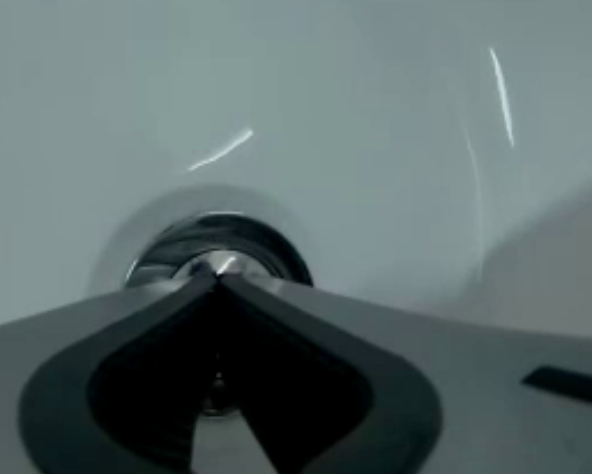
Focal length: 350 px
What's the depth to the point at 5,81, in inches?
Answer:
around 3.1 inches
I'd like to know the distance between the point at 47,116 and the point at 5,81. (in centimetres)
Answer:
around 2.0 centimetres
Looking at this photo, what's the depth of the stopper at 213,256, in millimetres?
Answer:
around 121 millimetres
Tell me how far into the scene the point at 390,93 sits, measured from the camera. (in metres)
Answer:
around 0.154 metres
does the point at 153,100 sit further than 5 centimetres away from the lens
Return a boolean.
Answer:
true
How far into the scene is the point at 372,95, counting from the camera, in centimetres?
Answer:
around 15.0 centimetres
